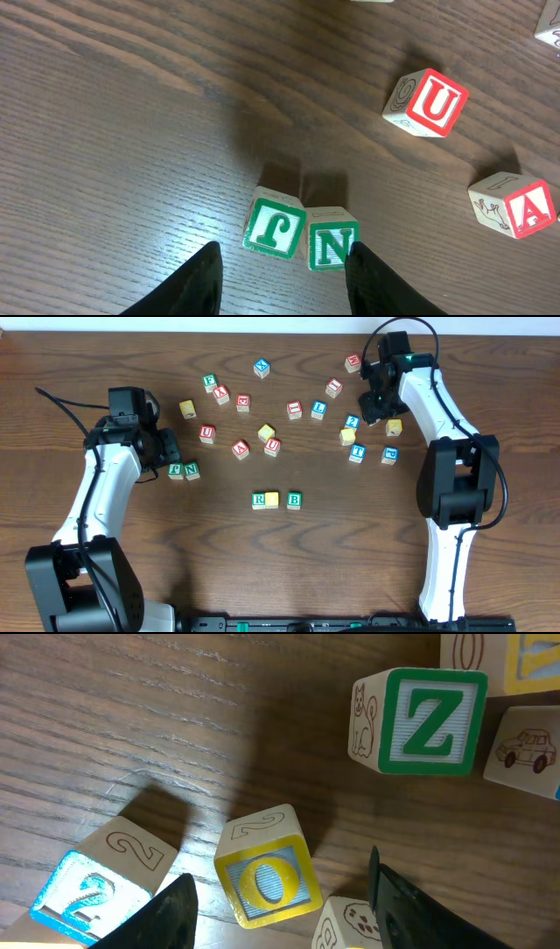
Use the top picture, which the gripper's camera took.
Would the hand remain short of the block located at (516,203) following a 3.1 cm forward move along its axis?
yes
Estimate how far the block located at (516,203) sits to the left or right of the gripper tips. (Unit: cm) Tell me briefly.
14.5 cm to the right, roughly.
